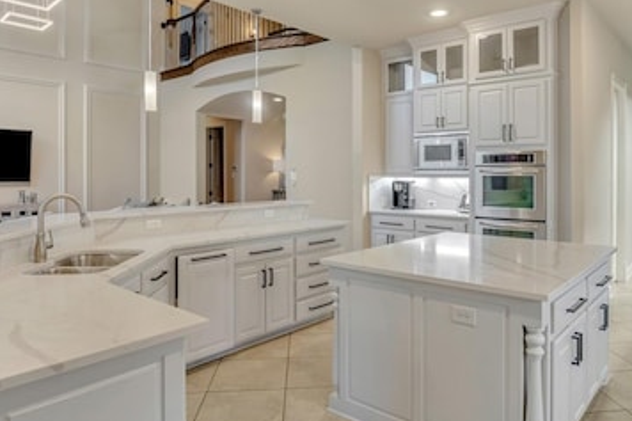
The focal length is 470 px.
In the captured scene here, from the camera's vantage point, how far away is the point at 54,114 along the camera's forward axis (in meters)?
6.26

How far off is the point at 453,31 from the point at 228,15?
4066mm

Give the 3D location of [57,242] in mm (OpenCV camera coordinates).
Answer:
(-1588, 183, 3087)

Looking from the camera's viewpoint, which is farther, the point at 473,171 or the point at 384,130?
the point at 384,130

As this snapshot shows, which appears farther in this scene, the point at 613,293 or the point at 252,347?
the point at 613,293

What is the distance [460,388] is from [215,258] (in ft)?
6.36

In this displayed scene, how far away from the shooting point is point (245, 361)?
3526 millimetres

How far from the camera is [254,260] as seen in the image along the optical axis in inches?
145

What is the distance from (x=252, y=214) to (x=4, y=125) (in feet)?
12.0

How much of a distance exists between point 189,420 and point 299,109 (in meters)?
4.38

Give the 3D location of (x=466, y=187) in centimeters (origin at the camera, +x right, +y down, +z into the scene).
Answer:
(173, -28, 526)

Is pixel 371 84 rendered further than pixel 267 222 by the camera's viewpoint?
Yes

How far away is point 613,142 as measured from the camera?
4.84 meters

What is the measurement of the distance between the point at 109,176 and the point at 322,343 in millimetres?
4499

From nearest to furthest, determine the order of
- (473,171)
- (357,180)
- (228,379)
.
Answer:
(228,379) < (473,171) < (357,180)

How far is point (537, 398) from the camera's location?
1.91 meters

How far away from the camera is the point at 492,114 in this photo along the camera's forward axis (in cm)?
443

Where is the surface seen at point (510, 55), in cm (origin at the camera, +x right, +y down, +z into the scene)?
(188, -149, 428)

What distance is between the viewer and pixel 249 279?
366cm

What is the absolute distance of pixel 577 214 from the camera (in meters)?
4.00

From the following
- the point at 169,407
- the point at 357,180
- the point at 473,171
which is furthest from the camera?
the point at 357,180

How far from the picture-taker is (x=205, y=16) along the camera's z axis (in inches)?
317

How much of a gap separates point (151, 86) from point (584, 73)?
12.0 feet
